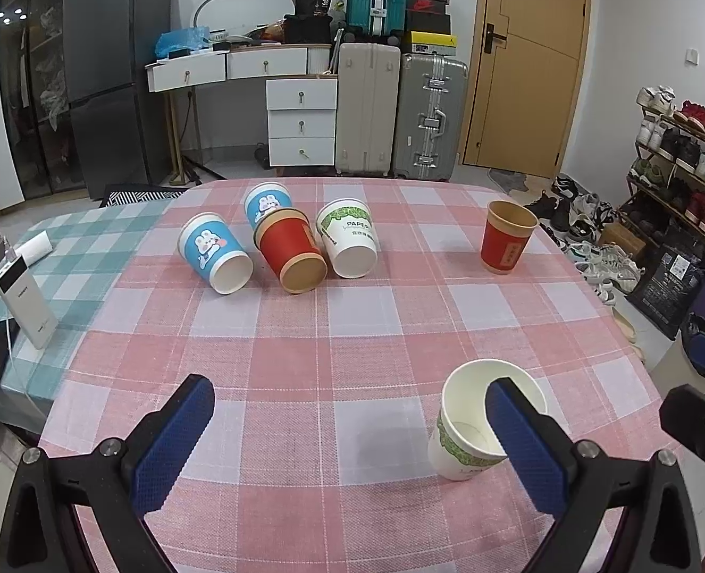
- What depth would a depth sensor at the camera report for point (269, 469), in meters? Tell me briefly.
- Approximately 0.22 m.
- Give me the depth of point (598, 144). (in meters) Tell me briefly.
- About 1.80 m from the camera.
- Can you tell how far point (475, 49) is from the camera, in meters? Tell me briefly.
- Roughly 1.65 m.
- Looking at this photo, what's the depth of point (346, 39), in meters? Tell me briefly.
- Maybe 1.27 m.
